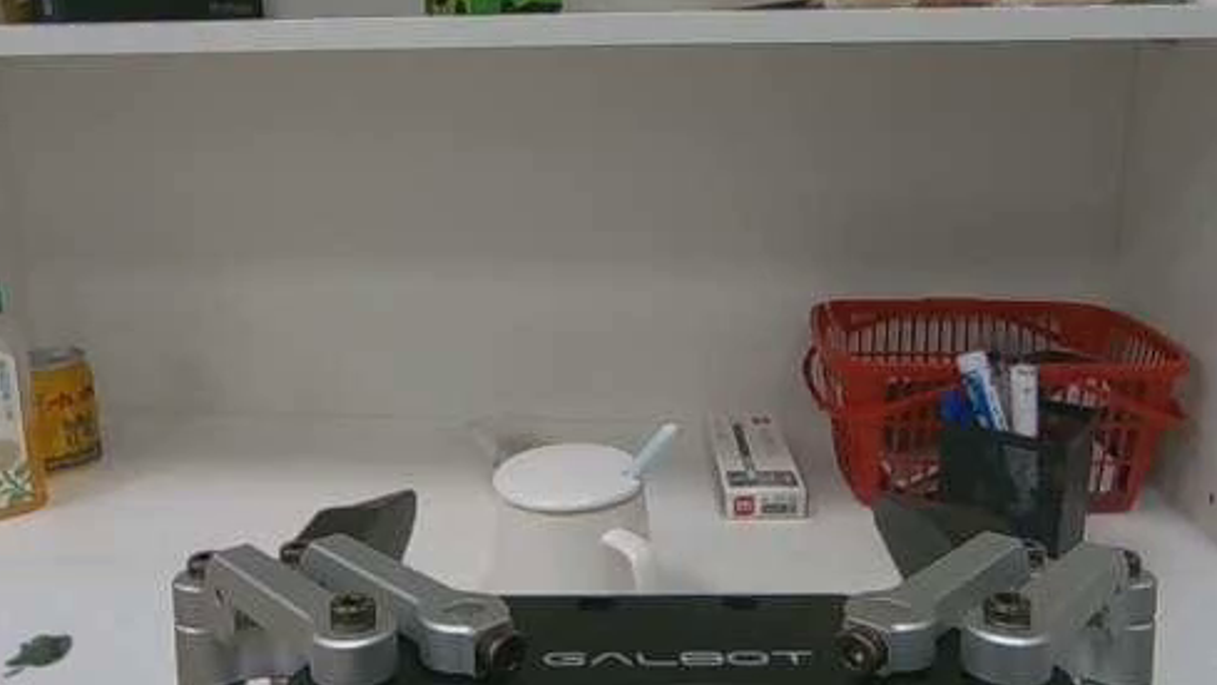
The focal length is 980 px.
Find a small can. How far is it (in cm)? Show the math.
Pixel: (63, 382)
Endpoints: (60, 350), (70, 467)
Apparent span = √((70 - 60)² + (467 - 350)²) = 117 px
Physical span ≈ 9.4 cm
Depth = focal length × physical span / apparent span = 980 × 9.4 / 117 = 78.7 cm
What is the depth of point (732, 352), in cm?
85.6
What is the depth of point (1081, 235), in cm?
80.8
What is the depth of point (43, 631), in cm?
55.2
